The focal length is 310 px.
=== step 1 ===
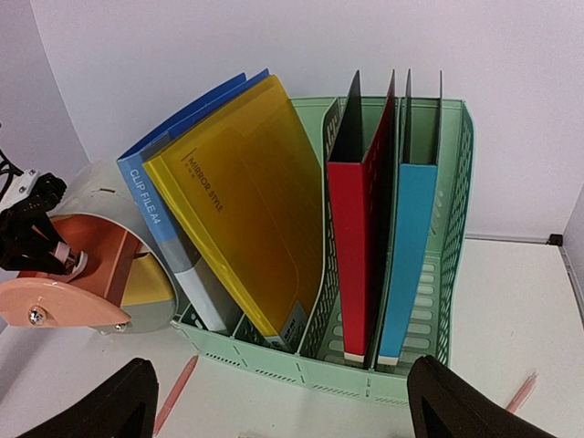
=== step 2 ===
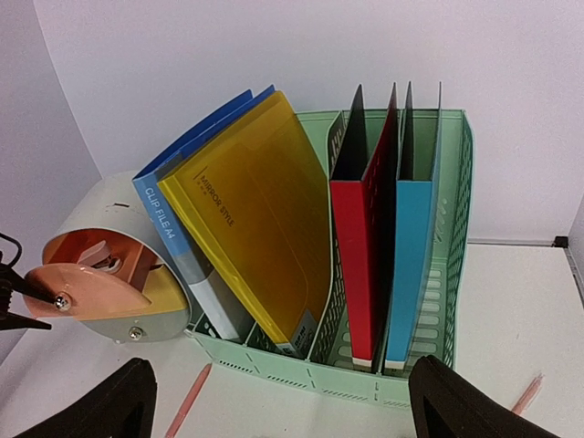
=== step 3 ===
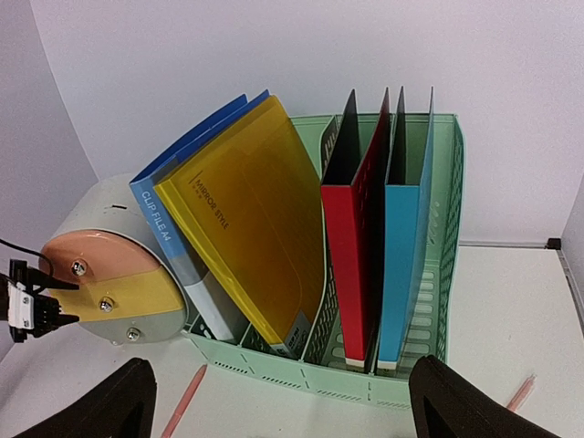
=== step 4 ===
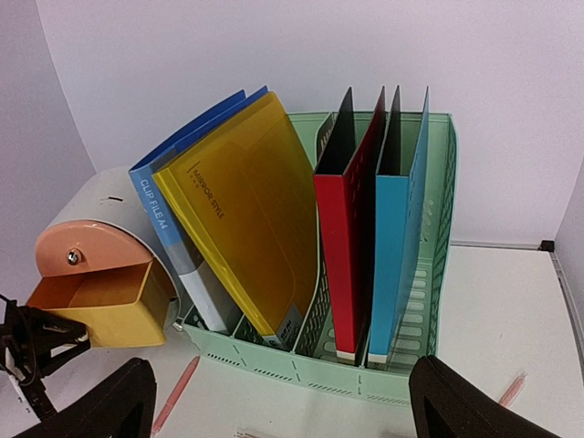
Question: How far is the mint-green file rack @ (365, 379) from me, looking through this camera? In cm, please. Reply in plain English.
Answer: The camera is 31.0 cm from the mint-green file rack @ (365, 379).

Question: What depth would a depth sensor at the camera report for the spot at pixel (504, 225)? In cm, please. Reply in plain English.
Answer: Around 51.1 cm.

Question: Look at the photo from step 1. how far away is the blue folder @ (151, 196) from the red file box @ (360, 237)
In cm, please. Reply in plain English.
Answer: I'd say 16.5 cm.

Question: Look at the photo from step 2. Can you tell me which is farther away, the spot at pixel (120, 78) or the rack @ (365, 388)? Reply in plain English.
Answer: My answer is the spot at pixel (120, 78).

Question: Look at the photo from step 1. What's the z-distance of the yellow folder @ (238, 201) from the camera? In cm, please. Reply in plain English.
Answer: 28.9 cm.

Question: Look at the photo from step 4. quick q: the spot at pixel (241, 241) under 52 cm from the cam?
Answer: Yes.

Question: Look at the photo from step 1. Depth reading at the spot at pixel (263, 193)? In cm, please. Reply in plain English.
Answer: It's 32.5 cm away.

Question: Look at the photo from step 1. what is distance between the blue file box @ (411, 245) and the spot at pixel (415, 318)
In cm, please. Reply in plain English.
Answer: Around 27.9 cm, point to point.

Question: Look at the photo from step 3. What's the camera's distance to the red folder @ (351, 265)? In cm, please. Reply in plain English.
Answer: 21.9 cm, roughly.

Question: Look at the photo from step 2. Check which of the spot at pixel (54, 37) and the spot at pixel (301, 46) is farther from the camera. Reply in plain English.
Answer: The spot at pixel (54, 37).

